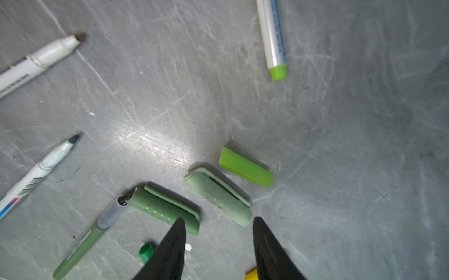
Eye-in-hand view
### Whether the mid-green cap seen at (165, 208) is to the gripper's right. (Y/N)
N.

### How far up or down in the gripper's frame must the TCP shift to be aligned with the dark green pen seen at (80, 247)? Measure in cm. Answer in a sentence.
In the gripper frame, the vertical correction needed to align with the dark green pen seen at (80, 247) is 5.0 cm down.

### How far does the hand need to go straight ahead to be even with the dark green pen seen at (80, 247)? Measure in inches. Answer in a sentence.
For the fingertips to be even with the dark green pen seen at (80, 247), the arm must advance 0.6 in.

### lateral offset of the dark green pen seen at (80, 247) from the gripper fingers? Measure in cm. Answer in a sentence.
Compared with the fingertips, the dark green pen seen at (80, 247) sits off to the side by 11.9 cm to the left.

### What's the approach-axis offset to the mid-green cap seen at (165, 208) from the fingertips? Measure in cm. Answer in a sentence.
The remaining forward travel before the fingers are even with the mid-green cap seen at (165, 208) is 2.3 cm.

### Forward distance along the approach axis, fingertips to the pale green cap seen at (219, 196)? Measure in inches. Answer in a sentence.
Looking down the gripper's axis, the fingertips are behind the pale green cap seen at (219, 196) by 1.0 in.

